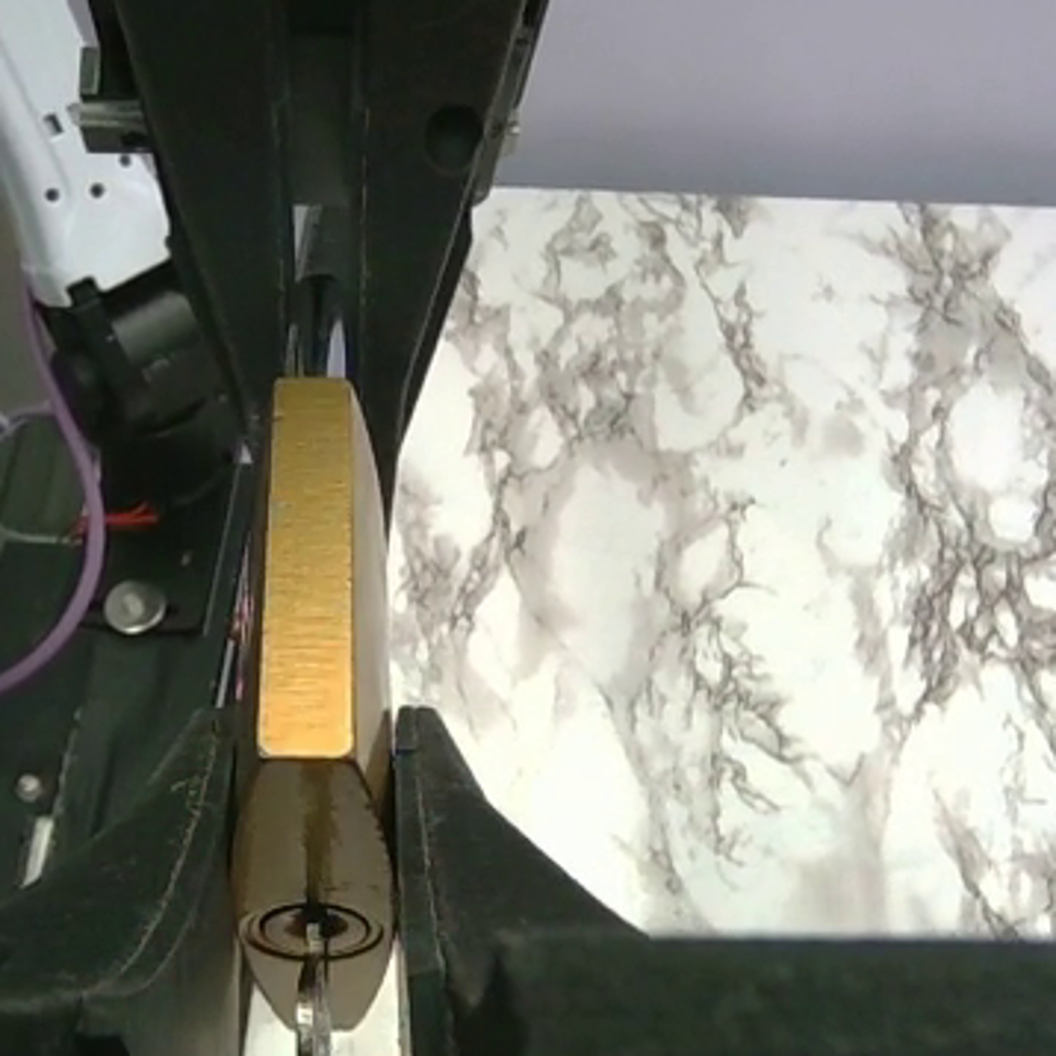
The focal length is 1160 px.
**Measure longest side of the rectangular brass padlock. Reply in plain English.**
0.06 meters or so.

**Give me the depth of the rectangular brass padlock. Reply in plain English.**
0.11 meters.

